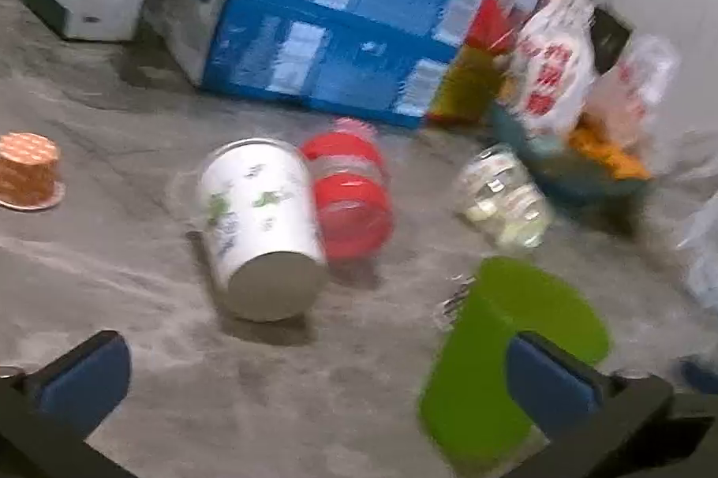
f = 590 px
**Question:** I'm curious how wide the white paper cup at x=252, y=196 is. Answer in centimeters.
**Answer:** 5.8 cm

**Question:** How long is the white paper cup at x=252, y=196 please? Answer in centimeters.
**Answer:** 9.8 cm

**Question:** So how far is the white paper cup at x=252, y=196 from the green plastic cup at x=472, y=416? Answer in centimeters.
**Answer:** 15.0 cm

